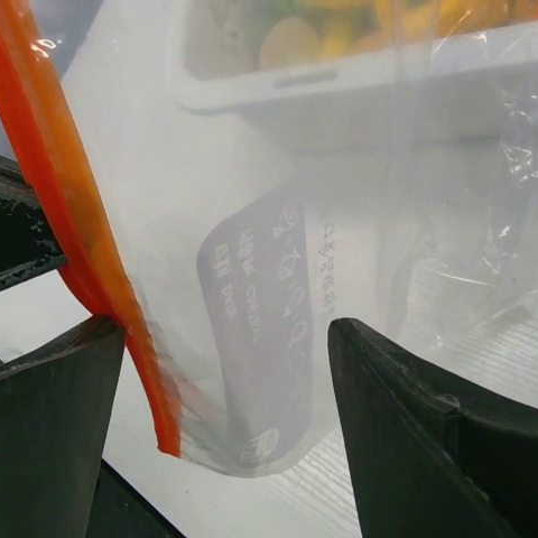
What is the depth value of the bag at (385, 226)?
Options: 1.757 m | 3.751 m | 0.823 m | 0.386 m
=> 0.386 m
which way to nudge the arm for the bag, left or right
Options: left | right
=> right
